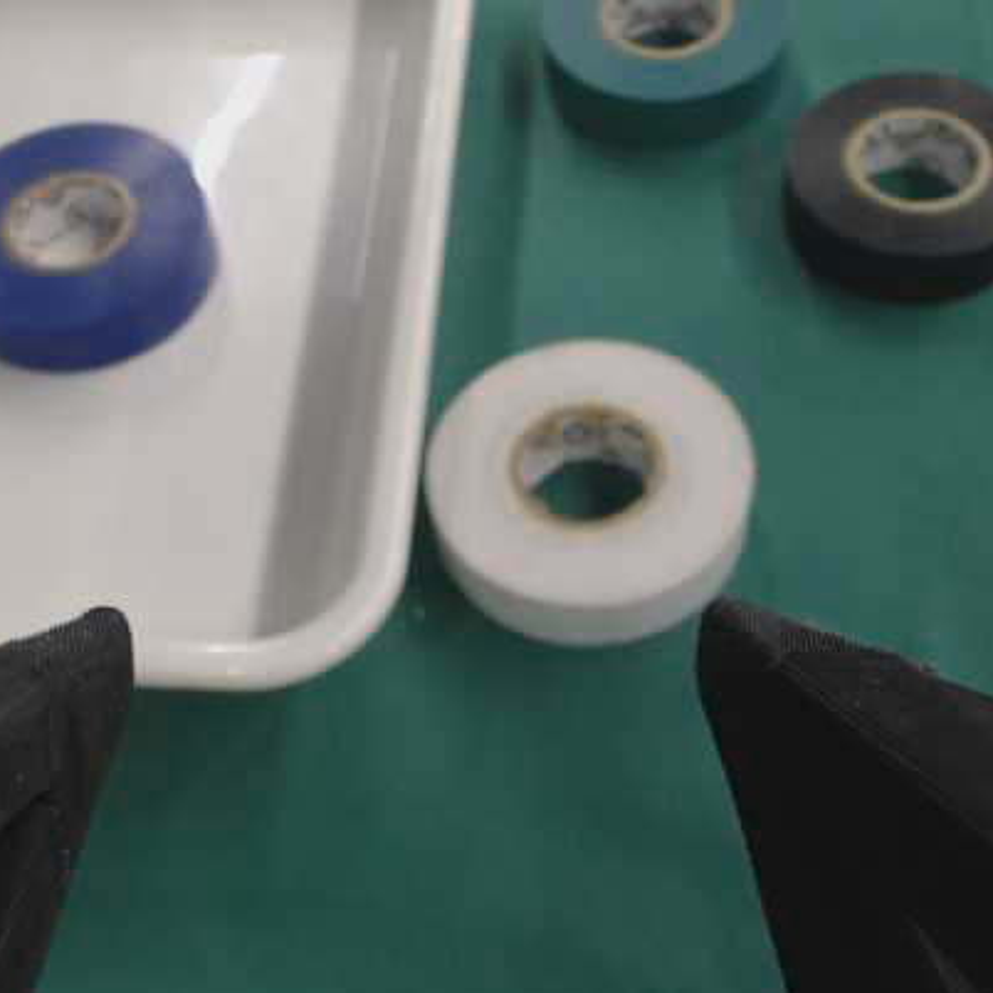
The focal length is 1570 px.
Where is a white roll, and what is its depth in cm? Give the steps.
Location: (571, 581)
Edges: (438, 532), (752, 453)
Apparent size = √((752 - 438)² + (532 - 453)²) = 324 px
Real size ≈ 7.5 cm
Depth = focal length · real size / apparent size = 1570 · 7.5 / 324 = 36.3 cm
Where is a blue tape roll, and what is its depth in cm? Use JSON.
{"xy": [72, 245], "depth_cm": 43.7}
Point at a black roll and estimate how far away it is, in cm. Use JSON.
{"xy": [885, 245], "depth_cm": 39.5}
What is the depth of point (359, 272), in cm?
43.1
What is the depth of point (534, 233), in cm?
43.2
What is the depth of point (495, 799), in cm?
34.6
